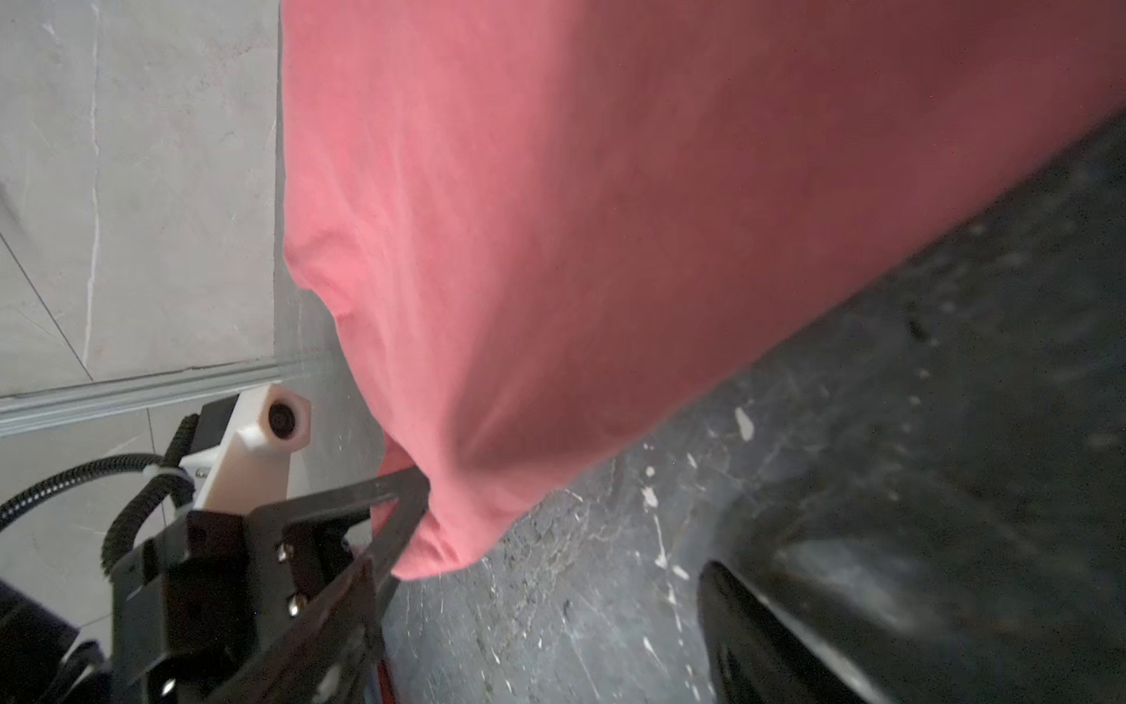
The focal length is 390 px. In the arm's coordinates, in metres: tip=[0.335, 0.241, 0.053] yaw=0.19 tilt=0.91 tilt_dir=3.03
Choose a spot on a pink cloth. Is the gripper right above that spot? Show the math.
Pink cloth: at (502, 135)
Going straight down, the gripper lands at: (635, 510)
Error right in the image ≈ -0.028 m
Error up in the image ≈ 0.098 m
Image right, in the arm's axes = (cos(yaw), sin(yaw)) = (cos(0.19), sin(0.19)) = (0.982, 0.189)
Image up, in the arm's axes = (-sin(yaw), cos(yaw)) = (-0.189, 0.982)
Move = error right × image right + error up × image up = -0.028 × (0.982, 0.189) + 0.098 × (-0.189, 0.982) = (-0.046, 0.091) m
New position = tip + move = (0.335, 0.241) + (-0.046, 0.091) = (0.289, 0.332) m
Length of the move = √((-0.046)² + 0.091²) = 0.102 m
Lined up (within 0.02 m)? 0.102 ≥ 0.02, so no
